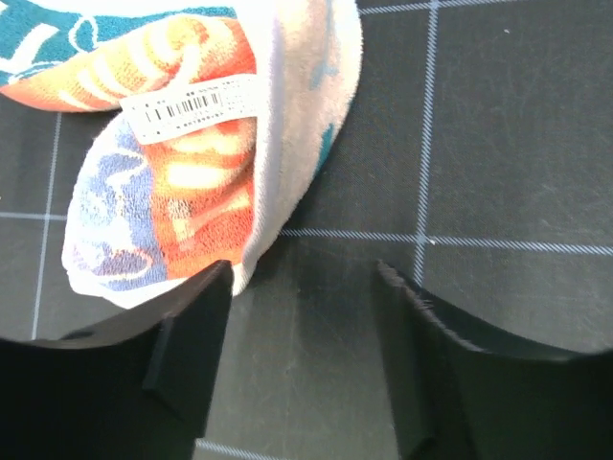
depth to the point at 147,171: 157 millimeters
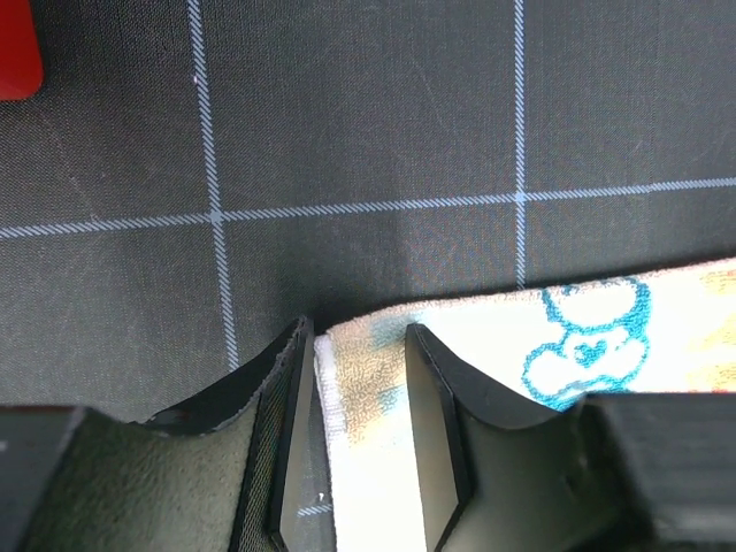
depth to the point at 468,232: 158 millimeters
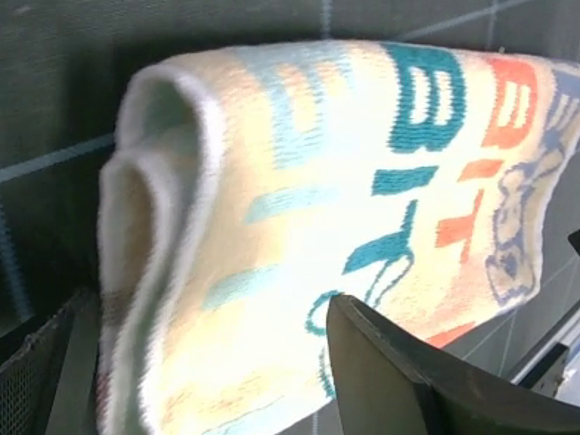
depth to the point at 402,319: 246 millimeters
